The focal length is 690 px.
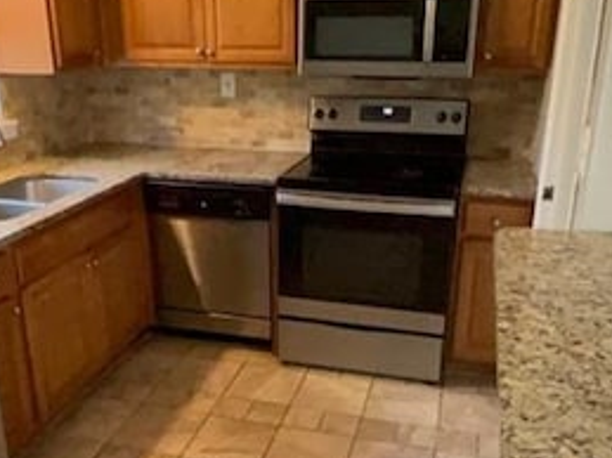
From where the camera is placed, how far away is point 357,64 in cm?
304

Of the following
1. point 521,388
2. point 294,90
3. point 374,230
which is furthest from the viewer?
point 294,90

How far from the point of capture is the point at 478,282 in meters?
2.93

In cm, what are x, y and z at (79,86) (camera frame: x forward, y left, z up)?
(365, 120, 75)

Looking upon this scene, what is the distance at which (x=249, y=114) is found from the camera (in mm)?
3584

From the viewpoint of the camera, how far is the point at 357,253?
9.79ft

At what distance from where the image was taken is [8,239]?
223cm

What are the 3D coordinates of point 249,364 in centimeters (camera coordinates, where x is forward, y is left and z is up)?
(322, 27, -65)

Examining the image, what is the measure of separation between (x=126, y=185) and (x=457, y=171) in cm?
147

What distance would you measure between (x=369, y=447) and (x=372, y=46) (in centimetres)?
166

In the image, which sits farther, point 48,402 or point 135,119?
point 135,119

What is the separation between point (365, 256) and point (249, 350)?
0.81 meters

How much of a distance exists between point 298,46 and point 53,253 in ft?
4.58

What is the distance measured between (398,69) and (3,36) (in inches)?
67.6

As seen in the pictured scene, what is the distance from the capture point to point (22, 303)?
2.36 m

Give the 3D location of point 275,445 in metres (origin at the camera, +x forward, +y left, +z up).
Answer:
(2.62, 0.12, -0.84)

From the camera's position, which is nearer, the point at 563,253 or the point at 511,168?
the point at 563,253

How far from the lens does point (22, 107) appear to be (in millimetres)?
3248

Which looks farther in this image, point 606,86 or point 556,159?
point 556,159

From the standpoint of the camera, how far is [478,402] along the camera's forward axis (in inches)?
117

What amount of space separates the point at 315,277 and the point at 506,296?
1.64 metres

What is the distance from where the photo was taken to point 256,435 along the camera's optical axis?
8.79ft

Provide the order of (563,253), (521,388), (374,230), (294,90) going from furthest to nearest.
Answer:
1. (294,90)
2. (374,230)
3. (563,253)
4. (521,388)
